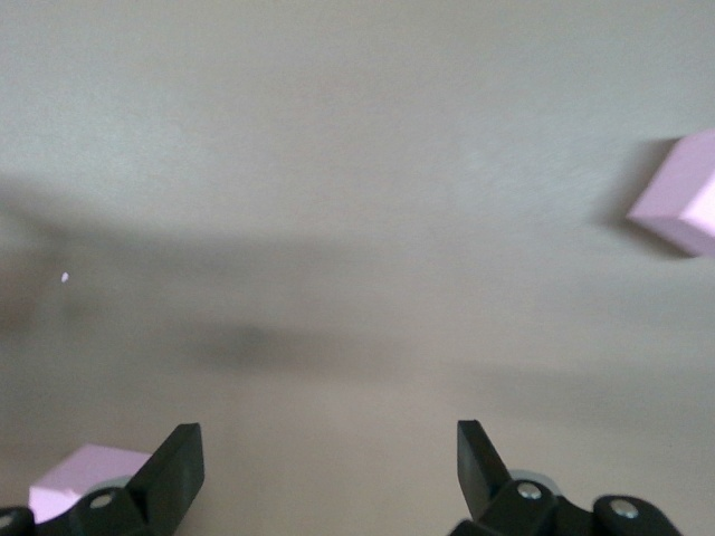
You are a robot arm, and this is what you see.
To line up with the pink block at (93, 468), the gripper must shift left.
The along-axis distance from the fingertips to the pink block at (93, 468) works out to 15.7 cm.
